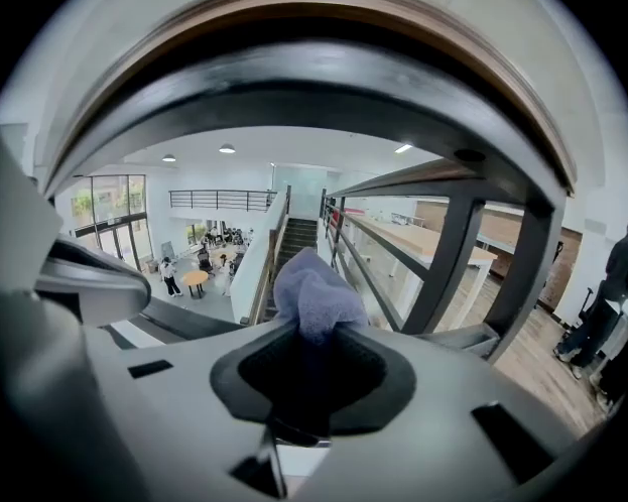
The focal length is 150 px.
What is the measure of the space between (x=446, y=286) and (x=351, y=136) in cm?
656.9

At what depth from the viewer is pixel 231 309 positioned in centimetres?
446.1

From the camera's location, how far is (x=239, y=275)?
8.669 feet

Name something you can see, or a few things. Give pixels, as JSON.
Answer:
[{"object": "bluish cloth", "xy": [310, 291]}]

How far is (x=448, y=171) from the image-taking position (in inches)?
8.38

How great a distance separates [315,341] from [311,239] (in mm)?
5452

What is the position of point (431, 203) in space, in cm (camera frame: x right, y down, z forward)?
(422.2, -168.7, 452.8)

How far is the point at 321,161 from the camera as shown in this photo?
215.87 inches

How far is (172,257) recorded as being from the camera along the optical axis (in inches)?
267.07

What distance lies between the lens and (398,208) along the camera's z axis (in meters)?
5.729

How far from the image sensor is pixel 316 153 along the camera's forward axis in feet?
17.525

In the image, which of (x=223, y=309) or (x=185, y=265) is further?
(x=185, y=265)

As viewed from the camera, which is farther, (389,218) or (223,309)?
(223,309)

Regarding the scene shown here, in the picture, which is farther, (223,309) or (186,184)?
(186,184)

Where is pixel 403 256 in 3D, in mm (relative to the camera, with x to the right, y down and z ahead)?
(255, 17, 399)

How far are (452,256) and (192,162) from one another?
908.5 centimetres

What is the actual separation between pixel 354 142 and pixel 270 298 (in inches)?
246.91

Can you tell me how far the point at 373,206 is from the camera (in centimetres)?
577.5
